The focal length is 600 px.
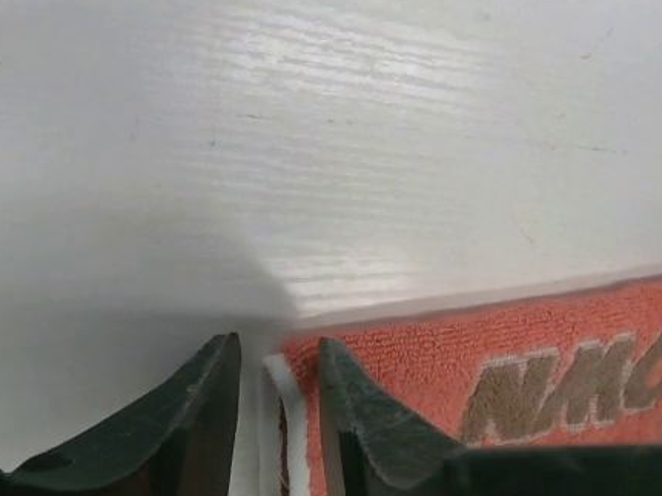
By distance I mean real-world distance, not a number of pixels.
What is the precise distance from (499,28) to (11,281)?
0.132 metres

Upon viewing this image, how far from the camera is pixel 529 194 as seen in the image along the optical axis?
0.177 meters

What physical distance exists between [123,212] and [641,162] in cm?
15.6

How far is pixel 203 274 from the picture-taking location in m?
0.142

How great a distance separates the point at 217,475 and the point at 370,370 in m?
0.060

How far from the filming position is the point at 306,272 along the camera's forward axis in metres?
0.153

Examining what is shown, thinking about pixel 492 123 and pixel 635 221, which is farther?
pixel 635 221

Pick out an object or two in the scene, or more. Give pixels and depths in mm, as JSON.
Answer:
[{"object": "red-orange towel", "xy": [602, 352], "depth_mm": 195}]

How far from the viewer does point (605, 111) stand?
180mm

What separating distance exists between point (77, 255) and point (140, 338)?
25mm

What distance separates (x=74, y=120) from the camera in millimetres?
121

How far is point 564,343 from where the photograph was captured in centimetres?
18.7

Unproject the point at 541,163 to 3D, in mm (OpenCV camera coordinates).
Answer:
(60, -24, 176)

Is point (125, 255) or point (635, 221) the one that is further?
point (635, 221)

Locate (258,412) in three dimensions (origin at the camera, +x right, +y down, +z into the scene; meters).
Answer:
(-0.019, 0.044, 0.157)

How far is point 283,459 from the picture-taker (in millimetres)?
161

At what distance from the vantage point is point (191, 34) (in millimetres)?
127

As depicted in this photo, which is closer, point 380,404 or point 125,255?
point 380,404
